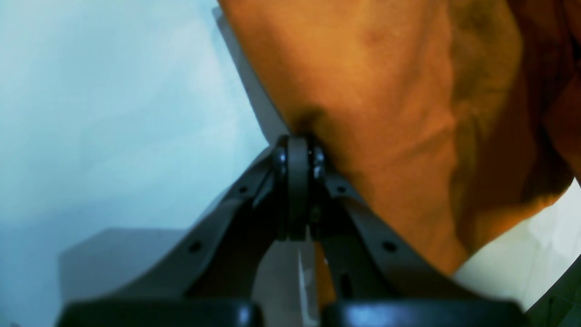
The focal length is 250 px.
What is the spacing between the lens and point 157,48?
10.4 centimetres

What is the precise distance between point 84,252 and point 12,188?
0.118ft

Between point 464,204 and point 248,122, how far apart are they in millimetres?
152

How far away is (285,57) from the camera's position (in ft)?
0.367

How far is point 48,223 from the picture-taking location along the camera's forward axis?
0.097 m

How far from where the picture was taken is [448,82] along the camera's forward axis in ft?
0.507

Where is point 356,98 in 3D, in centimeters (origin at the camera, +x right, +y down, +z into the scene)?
(3.0, -3.3, 12.2)

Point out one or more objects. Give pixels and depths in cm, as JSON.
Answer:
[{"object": "table", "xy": [91, 113], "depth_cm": 9.9}]

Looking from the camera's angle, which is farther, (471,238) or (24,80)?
(471,238)

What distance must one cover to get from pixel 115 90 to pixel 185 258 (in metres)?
0.083

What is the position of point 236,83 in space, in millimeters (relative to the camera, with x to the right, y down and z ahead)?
(-27, -38, 114)

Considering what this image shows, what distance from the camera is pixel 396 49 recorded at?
0.429ft

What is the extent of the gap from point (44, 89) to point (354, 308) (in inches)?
5.19

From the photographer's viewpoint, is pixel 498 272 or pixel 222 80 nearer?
pixel 222 80

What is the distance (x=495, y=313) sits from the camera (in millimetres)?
38

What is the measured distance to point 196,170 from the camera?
0.109 metres

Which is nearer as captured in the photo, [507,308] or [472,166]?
[507,308]

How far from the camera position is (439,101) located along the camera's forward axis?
5.98 inches
